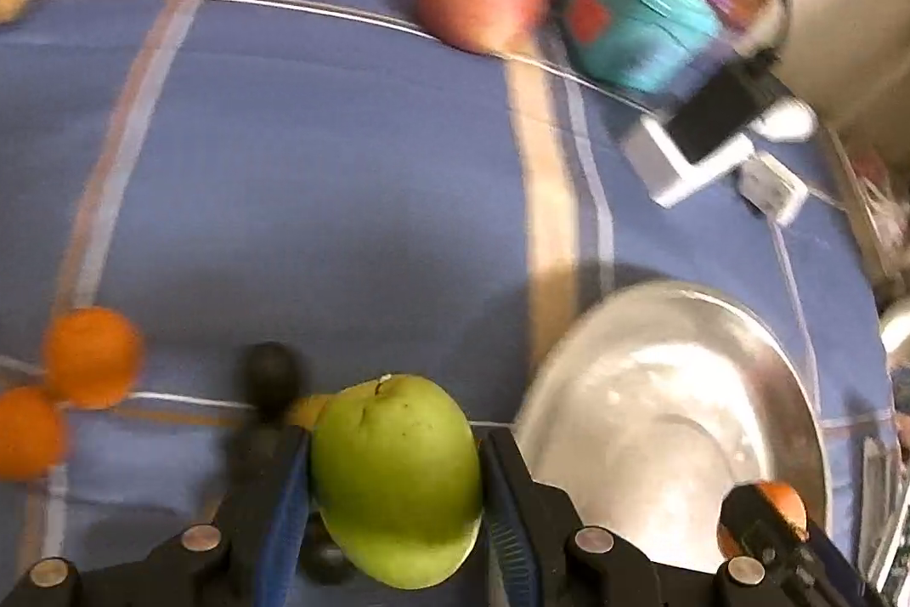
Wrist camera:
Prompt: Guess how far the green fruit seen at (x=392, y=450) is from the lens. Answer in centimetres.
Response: around 10 cm

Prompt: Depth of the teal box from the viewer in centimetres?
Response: around 27 cm

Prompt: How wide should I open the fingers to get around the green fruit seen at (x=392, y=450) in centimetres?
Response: around 3 cm

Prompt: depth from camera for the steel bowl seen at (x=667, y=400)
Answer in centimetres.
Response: around 24 cm

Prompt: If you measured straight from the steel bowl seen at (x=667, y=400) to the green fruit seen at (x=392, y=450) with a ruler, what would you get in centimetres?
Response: around 20 cm

